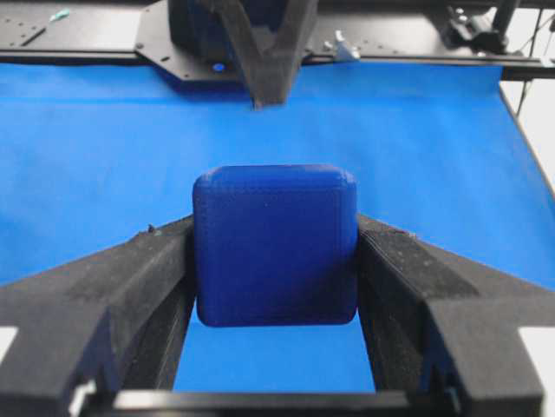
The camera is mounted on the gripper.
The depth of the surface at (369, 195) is 50.6 centimetres.
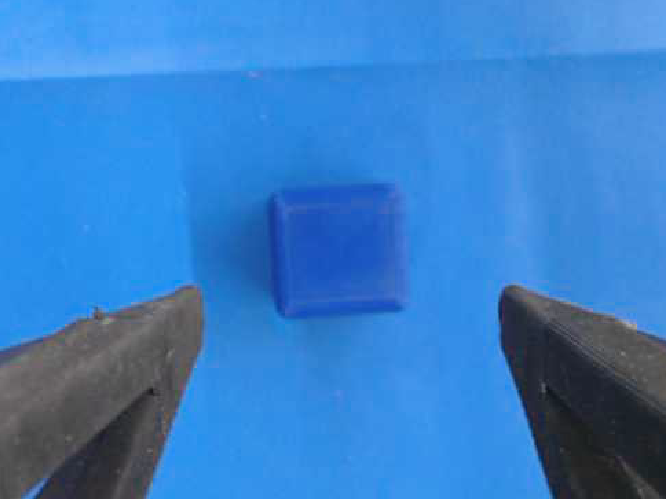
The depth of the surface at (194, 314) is 16.1 centimetres.
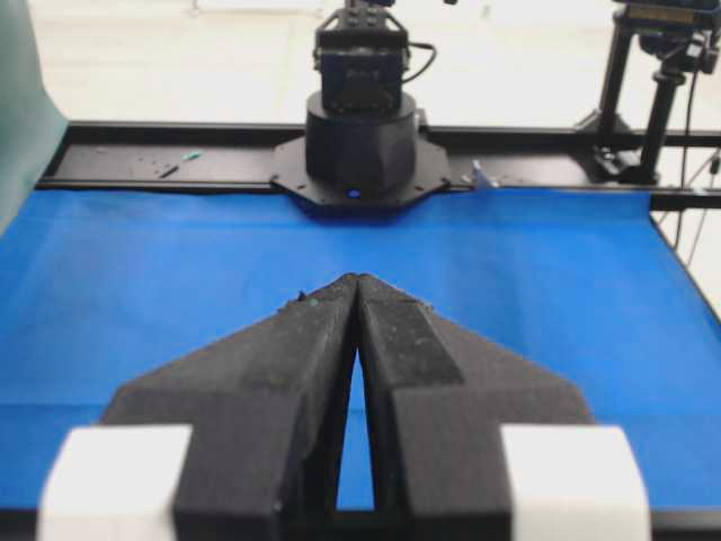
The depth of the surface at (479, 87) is 265.6 centimetres.
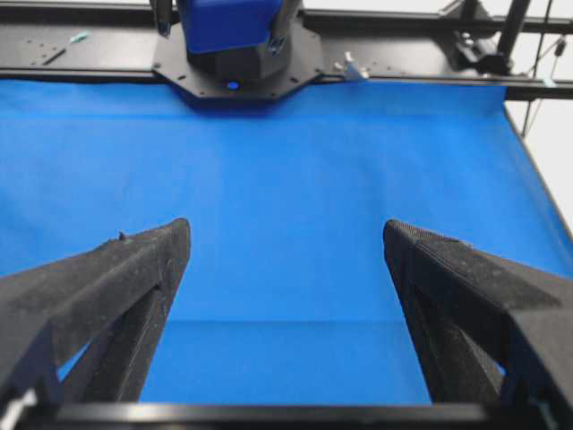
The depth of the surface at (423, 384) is 41.9 centimetres.
